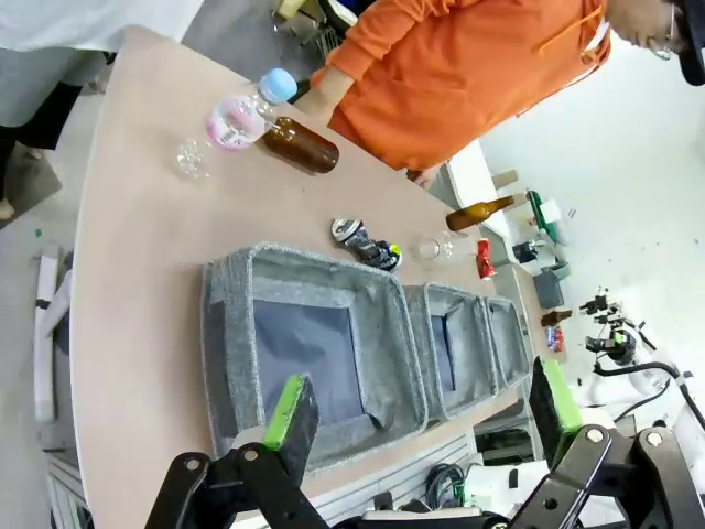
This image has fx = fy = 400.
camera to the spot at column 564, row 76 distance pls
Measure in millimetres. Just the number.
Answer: 721
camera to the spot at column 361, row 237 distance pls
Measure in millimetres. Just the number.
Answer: 608
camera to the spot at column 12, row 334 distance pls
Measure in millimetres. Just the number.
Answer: 794
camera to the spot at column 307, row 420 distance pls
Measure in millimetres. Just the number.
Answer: 129
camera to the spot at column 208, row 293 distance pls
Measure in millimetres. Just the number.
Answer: 387
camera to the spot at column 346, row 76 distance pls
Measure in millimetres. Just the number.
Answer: 711
